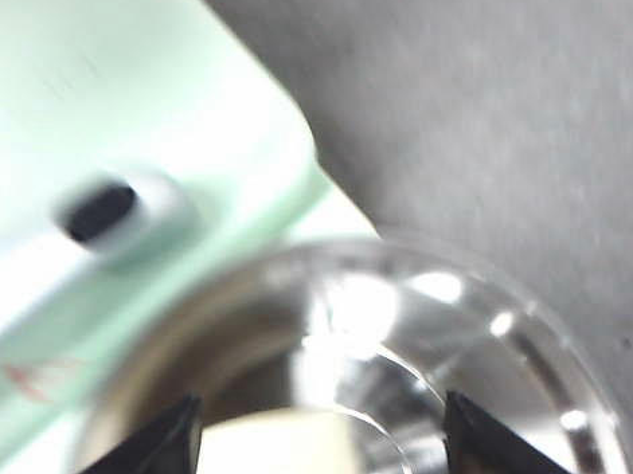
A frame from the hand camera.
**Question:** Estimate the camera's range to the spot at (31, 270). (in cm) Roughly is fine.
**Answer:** Somewhere near 17cm.

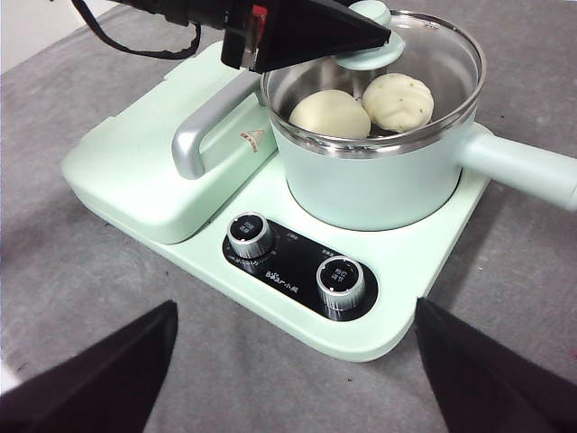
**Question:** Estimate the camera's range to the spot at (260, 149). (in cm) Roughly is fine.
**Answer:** Somewhere near 38cm.

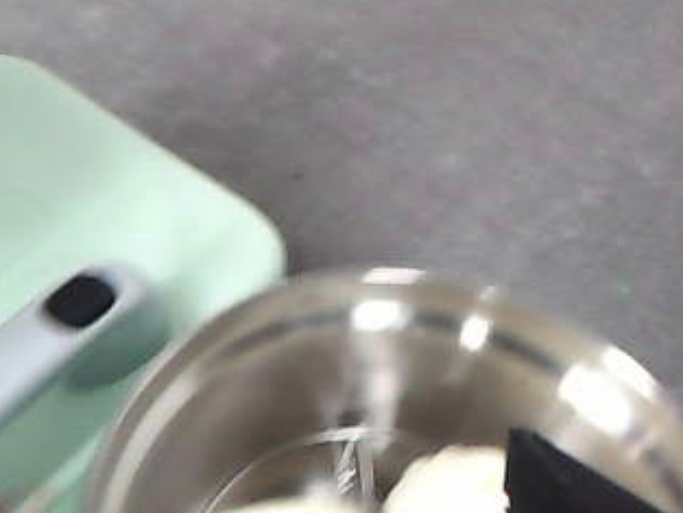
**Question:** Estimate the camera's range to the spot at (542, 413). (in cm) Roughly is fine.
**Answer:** Somewhere near 27cm.

